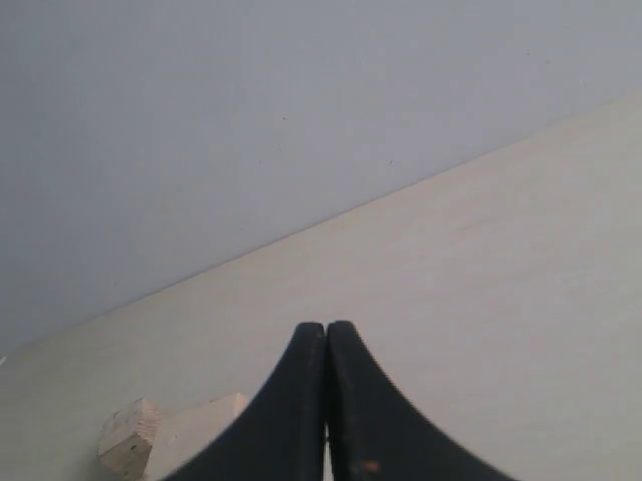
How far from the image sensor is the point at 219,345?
0.60m

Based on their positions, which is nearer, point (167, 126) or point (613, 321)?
point (613, 321)

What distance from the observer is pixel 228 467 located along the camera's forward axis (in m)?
0.06

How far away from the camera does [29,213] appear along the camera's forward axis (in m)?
0.75

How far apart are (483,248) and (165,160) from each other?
432 mm

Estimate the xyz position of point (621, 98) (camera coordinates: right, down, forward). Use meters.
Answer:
(0.346, -0.140, 0.571)

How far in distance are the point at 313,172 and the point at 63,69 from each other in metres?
0.34

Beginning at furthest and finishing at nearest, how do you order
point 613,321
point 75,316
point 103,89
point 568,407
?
point 75,316 → point 103,89 → point 613,321 → point 568,407

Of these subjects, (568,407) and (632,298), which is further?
(632,298)

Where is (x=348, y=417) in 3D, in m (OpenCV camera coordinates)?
(0.005, 0.030, 0.077)

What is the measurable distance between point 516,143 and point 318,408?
1.938 feet

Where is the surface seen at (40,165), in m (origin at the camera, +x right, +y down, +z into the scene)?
(-0.392, -0.078, 0.702)

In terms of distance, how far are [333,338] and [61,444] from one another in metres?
0.65

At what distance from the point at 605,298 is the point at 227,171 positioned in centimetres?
47.4

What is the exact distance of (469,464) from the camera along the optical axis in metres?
0.06

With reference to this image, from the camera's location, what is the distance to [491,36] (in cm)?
54.7

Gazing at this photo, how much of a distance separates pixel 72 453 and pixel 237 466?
64.1 cm

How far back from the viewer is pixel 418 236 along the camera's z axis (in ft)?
1.85

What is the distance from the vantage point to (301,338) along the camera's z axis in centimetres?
10.6

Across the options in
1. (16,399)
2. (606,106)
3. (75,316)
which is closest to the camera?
(606,106)

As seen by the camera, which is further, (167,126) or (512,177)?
(167,126)

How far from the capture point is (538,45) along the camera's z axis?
0.55m

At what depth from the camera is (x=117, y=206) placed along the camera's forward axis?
2.402 ft
